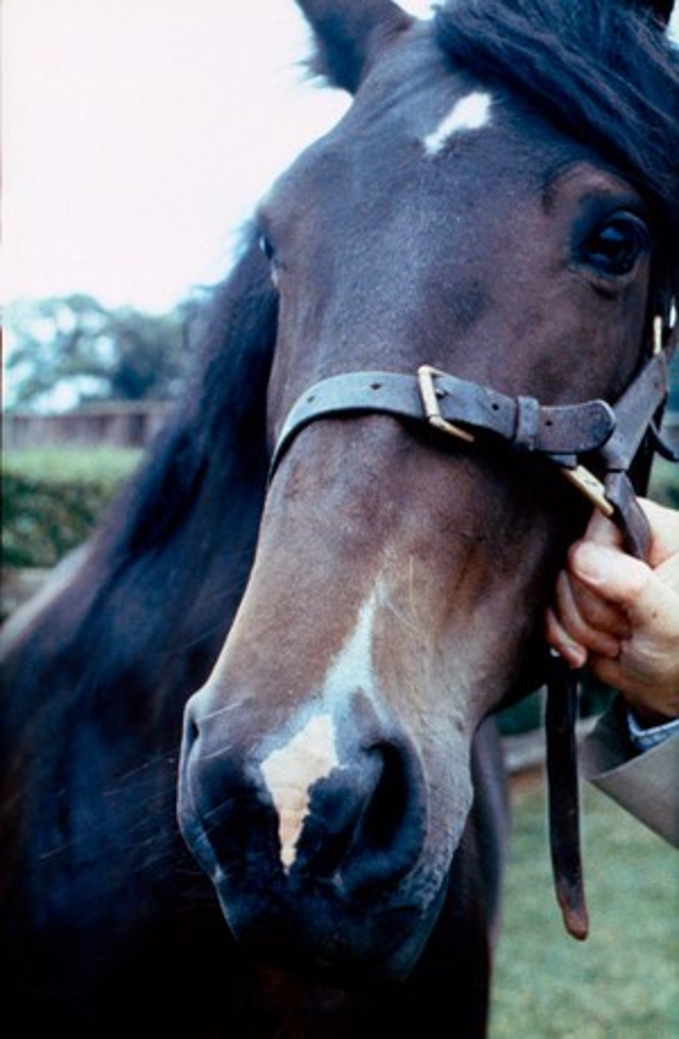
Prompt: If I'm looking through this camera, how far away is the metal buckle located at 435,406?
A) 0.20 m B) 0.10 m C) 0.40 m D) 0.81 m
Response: D

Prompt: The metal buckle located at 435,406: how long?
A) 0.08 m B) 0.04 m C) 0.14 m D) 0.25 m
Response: B

